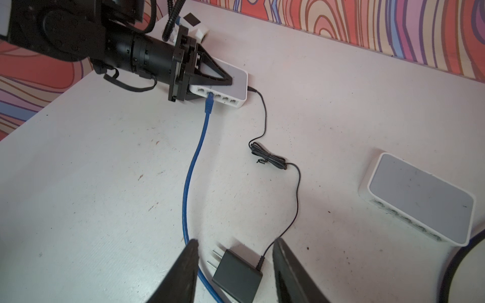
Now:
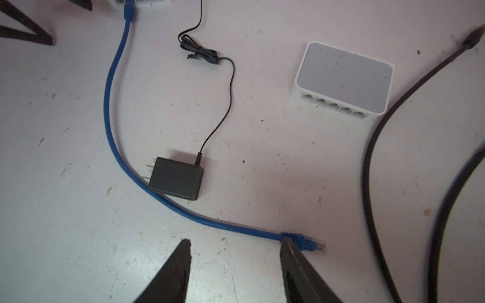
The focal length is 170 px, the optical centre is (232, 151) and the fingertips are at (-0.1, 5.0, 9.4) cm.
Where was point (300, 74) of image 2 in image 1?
[372, 181]
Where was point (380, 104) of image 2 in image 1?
[460, 234]
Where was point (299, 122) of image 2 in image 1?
[366, 223]
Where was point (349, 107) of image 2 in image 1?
[424, 227]
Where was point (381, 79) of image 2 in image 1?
[461, 208]
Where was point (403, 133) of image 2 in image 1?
out of view
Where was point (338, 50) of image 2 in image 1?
[412, 167]
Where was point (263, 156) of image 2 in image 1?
[327, 248]
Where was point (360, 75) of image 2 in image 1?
[436, 197]
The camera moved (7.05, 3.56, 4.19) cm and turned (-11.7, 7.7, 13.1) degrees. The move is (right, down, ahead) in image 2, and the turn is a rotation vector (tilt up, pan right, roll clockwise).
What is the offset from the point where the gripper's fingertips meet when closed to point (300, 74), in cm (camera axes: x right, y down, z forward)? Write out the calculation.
In image 1: (372, 181)
Lens distortion: small, but non-square pixels can throw off triangulation
Depth by eye ≈ 20.3 cm
Right of the camera ≈ 8.1 cm
Down from the camera ≈ -8.6 cm
Offset = (right, down, depth) - fingertips = (8.1, -8.6, 20.3) - (-0.1, 5.0, 9.4) = (8.2, -13.6, 10.9) cm
Between the fingers? no
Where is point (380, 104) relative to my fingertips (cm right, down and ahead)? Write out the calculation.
In image 1: (460, 234)
Lens distortion: small, but non-square pixels can throw off triangulation
Depth by eye ≈ 18.8 cm
Right of the camera ≈ 16.4 cm
Down from the camera ≈ -4.9 cm
Offset = (right, down, depth) - fingertips = (16.4, -4.9, 18.8) - (-0.1, 5.0, 9.4) = (16.5, -9.9, 9.4) cm
Between the fingers? no
